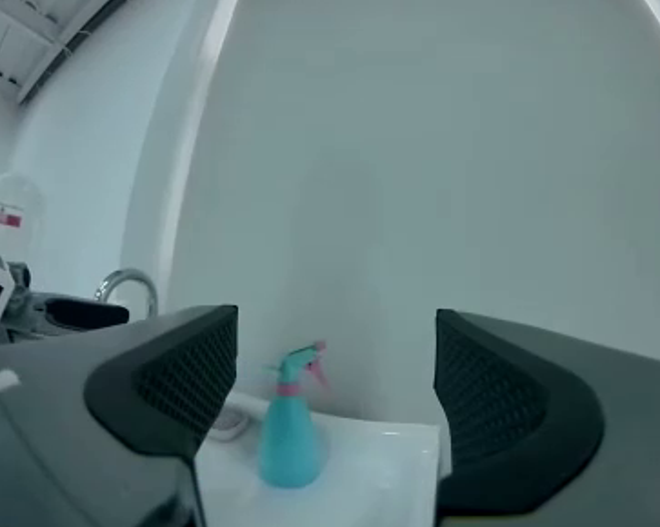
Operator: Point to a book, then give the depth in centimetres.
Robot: Book not found
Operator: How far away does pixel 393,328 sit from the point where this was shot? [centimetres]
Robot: 55.0 cm
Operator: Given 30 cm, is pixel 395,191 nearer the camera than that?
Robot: No
